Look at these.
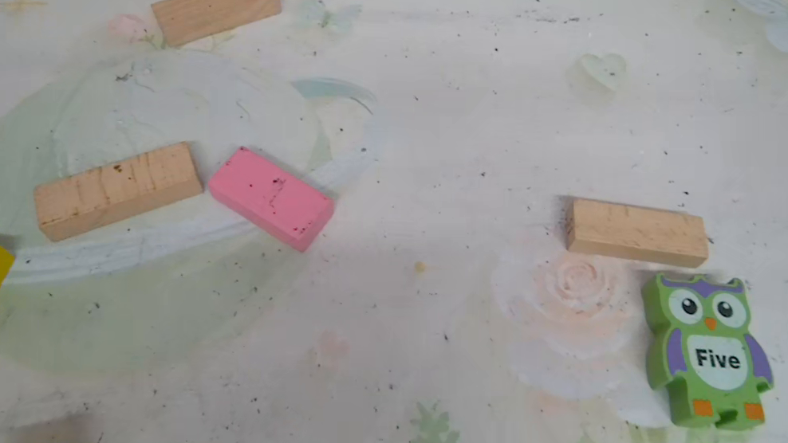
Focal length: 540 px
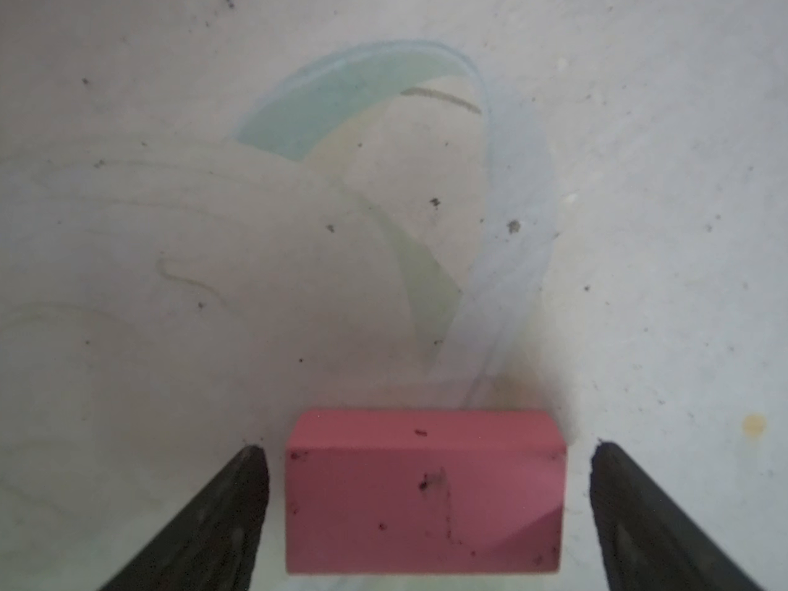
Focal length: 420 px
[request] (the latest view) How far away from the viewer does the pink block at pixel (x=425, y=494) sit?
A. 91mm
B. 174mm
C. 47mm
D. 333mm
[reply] A
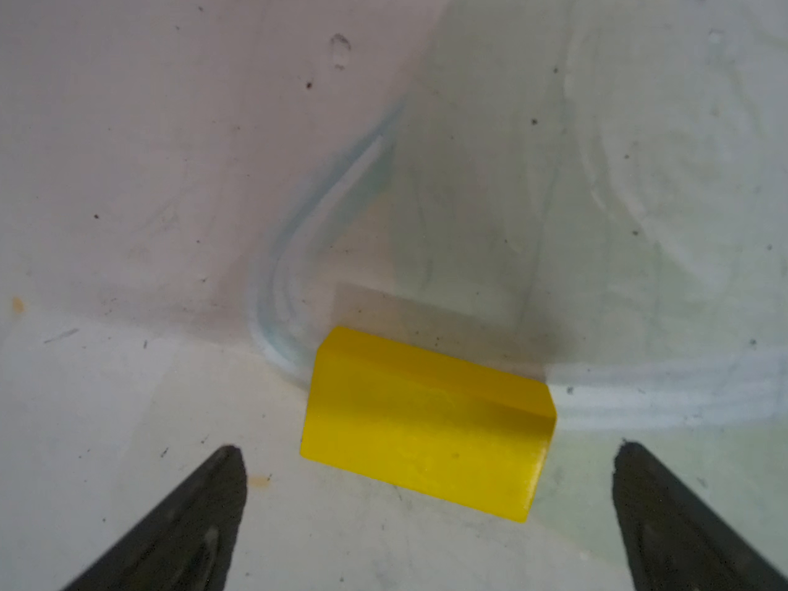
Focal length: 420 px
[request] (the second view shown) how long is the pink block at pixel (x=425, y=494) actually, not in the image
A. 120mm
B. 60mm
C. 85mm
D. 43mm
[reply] B
